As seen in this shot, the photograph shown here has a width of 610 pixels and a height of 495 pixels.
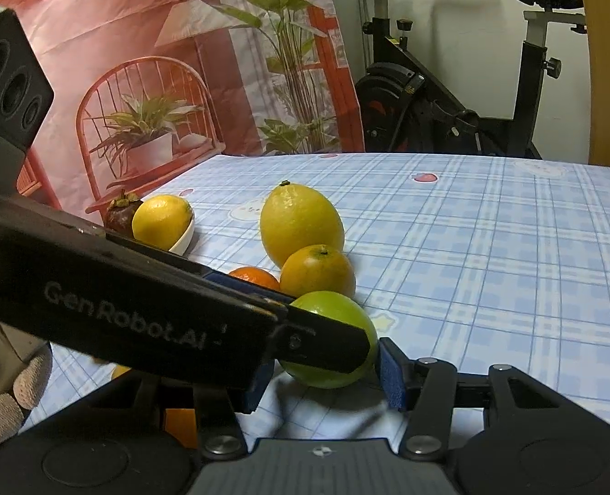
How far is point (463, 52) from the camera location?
1037mm

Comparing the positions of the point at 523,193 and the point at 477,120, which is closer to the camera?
the point at 523,193

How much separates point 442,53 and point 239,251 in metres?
1.28

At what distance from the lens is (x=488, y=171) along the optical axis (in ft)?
1.08

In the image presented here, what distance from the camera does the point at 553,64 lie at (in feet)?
1.89

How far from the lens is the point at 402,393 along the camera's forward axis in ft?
0.30

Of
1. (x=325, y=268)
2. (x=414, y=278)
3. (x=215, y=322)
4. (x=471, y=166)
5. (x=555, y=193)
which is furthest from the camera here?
(x=471, y=166)

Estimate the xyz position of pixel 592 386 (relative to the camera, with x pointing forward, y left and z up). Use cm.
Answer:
(10.9, -13.7, -6.5)

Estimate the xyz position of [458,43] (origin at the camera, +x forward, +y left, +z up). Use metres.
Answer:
(1.038, -0.569, 0.788)

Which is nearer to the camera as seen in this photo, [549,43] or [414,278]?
[414,278]

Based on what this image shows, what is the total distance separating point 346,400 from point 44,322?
137 millimetres

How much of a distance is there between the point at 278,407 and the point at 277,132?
3.333 ft

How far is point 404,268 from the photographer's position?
0.23 m

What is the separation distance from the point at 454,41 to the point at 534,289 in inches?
50.18

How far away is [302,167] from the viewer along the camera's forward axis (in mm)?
465

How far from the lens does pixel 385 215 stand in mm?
296

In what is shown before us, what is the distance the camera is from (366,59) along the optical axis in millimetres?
1299

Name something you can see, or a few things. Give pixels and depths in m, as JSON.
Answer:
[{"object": "dark mangosteen", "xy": [122, 213], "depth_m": 0.346}]
